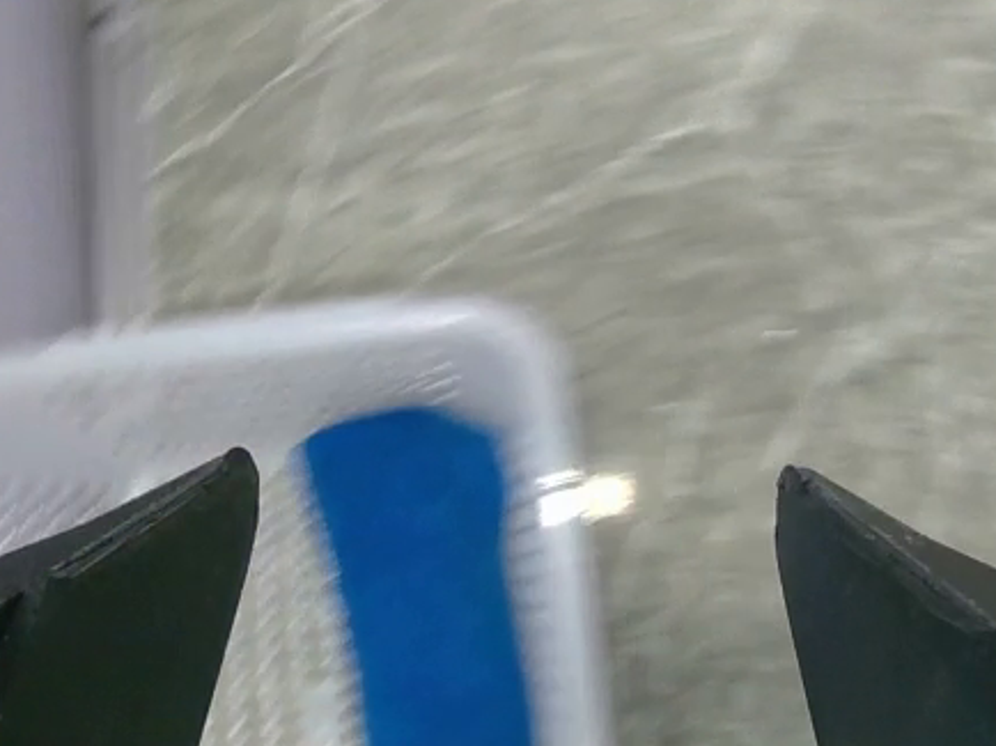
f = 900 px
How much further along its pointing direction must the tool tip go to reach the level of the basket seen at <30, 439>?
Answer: Around 14 centimeters forward.
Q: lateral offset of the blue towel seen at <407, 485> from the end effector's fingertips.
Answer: Probably 6 centimeters left.
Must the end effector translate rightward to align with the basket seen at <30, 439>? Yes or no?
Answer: No
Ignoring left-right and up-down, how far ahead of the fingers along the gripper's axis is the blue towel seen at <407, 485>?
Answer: About 13 centimeters, forward only.
